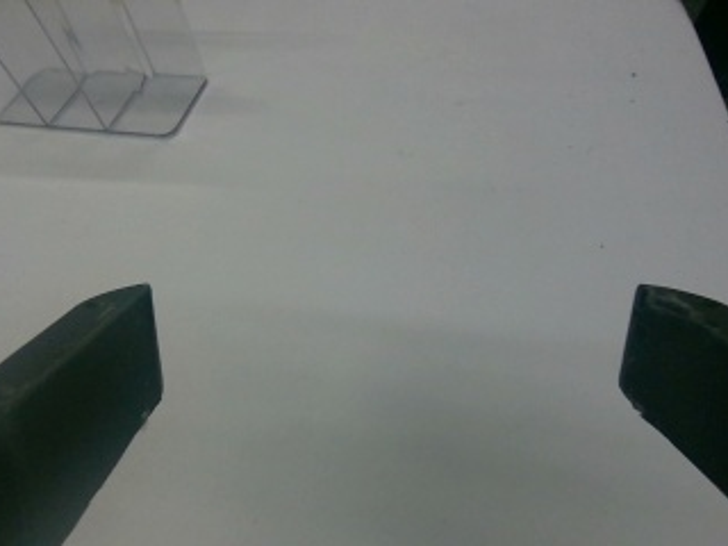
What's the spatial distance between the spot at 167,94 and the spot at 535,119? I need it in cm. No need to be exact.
Approximately 22 centimeters.
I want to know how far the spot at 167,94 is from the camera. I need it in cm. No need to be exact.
30 centimeters from the camera.
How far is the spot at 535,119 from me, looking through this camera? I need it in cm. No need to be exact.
Maybe 27 centimeters.
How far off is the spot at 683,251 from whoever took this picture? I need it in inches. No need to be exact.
The spot at 683,251 sits about 8 inches away.
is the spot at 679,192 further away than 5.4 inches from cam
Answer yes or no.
Yes.
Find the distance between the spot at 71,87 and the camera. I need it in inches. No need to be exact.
11 inches.
